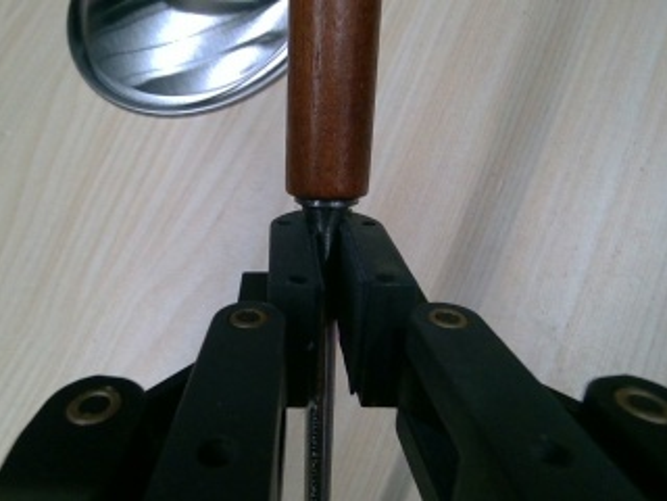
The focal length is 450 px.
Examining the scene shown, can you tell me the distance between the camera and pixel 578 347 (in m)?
0.175

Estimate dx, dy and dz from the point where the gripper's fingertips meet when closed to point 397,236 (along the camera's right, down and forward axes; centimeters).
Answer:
(2.6, -0.8, 7.9)

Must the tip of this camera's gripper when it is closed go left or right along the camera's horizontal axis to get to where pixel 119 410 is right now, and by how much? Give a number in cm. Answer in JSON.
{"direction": "left", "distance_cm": 2.8}

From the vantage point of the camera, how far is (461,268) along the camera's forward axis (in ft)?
0.610

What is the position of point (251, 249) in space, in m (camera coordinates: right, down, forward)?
(-0.036, 0.000, 0.196)

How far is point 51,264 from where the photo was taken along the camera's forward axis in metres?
0.203

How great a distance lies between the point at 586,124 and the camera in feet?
0.647

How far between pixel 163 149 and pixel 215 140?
0.087 feet

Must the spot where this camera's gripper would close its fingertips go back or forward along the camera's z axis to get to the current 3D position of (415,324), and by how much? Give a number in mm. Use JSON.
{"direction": "back", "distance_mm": 37}

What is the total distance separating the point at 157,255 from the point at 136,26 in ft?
0.412

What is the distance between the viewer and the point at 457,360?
0.220 ft

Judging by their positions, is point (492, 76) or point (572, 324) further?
point (492, 76)

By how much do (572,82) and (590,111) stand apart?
0.015 m

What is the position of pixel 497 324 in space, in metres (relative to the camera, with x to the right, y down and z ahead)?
(0.062, 0.028, 0.179)

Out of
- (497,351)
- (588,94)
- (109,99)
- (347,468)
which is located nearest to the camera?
(497,351)

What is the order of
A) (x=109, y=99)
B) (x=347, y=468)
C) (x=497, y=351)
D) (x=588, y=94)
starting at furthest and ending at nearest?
(x=109, y=99) → (x=588, y=94) → (x=347, y=468) → (x=497, y=351)

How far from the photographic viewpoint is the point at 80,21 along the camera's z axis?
234 millimetres

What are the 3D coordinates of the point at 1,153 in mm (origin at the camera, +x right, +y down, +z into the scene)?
(-174, -51, 221)

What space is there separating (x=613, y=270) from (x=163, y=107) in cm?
20.9

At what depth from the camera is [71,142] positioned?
0.219 m

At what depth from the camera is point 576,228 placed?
7.34 inches

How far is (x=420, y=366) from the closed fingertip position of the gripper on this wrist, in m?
0.044

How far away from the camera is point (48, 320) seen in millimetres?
196

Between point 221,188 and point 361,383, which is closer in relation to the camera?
point 361,383

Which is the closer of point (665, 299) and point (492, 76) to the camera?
point (665, 299)

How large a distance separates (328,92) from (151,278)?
139 millimetres
